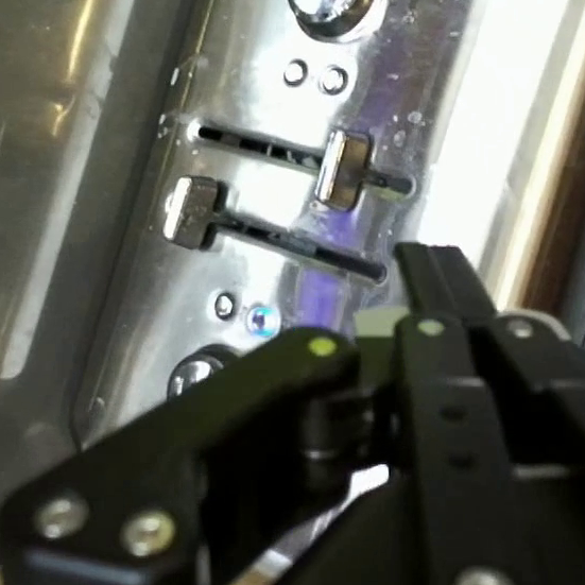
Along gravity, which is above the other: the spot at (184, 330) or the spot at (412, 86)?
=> the spot at (412, 86)
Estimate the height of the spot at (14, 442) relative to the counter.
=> 0.000 m
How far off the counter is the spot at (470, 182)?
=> 0.176 m
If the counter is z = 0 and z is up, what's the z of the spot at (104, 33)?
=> 0.000 m
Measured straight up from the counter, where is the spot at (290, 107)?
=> 0.102 m
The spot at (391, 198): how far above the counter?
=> 0.153 m
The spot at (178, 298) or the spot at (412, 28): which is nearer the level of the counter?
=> the spot at (178, 298)
